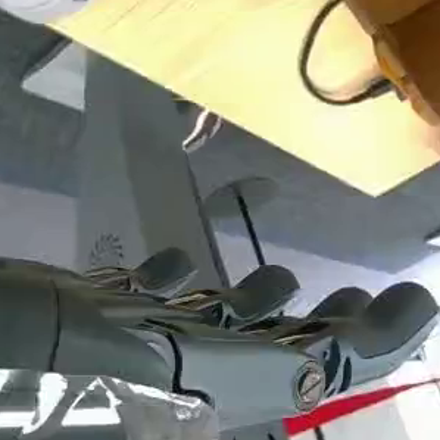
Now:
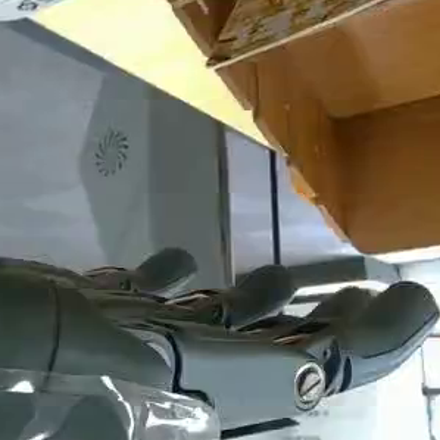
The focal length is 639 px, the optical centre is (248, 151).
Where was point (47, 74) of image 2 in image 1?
[13, 213]
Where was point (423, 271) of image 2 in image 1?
hidden
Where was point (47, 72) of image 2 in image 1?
[12, 211]
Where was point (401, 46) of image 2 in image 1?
out of view
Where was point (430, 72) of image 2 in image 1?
out of view
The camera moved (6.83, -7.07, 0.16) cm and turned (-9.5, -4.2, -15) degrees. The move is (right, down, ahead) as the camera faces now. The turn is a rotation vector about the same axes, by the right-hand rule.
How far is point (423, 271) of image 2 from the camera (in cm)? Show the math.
In image 1: hidden, so can't triangulate
Estimated depth ~ 583.8 cm
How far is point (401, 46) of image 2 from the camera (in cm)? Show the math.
In image 1: out of view, so can't triangulate
Estimated depth ~ 24.3 cm
